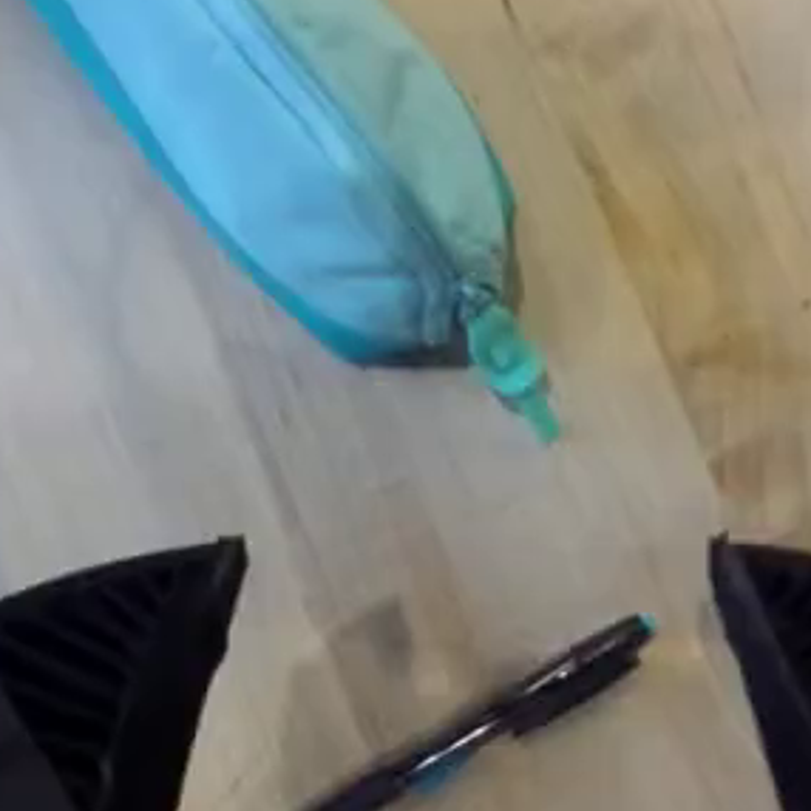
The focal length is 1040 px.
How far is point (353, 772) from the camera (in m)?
0.339
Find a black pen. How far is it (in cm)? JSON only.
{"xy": [591, 667], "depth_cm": 32.8}
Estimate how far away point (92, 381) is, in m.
0.354
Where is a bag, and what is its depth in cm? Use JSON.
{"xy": [290, 106], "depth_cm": 26.2}
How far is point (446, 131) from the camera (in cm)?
30.0
